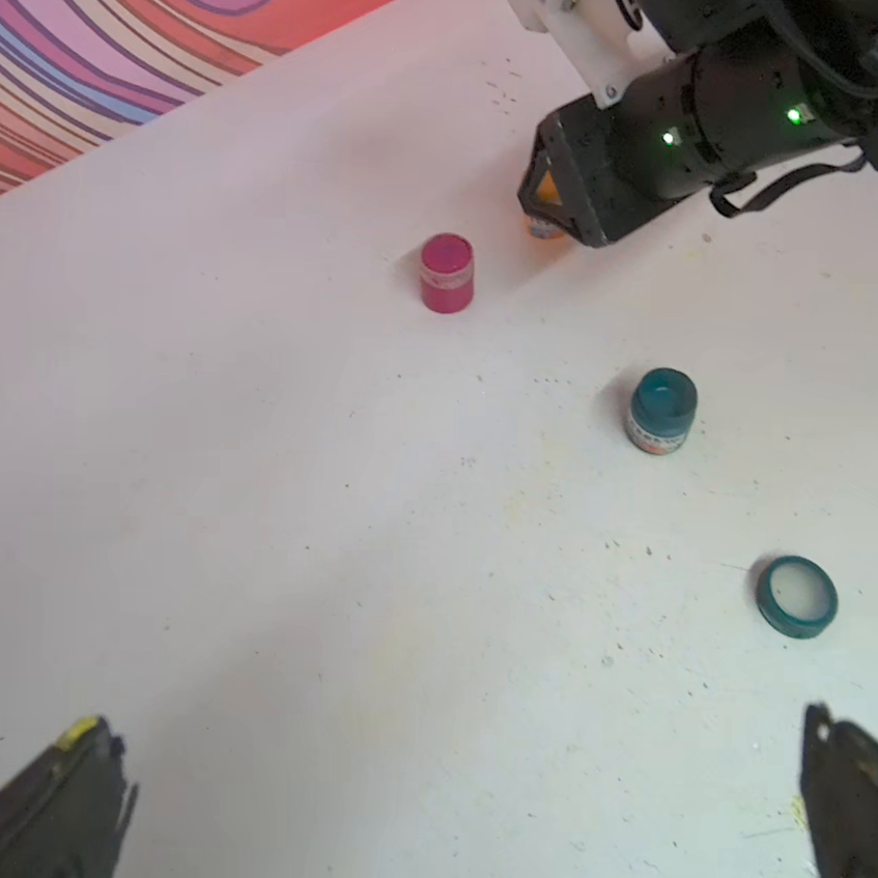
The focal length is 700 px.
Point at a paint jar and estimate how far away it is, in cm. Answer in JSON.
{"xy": [662, 398], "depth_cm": 36.3}
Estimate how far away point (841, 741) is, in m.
0.09
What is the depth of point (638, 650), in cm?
31.6
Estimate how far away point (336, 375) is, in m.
0.41
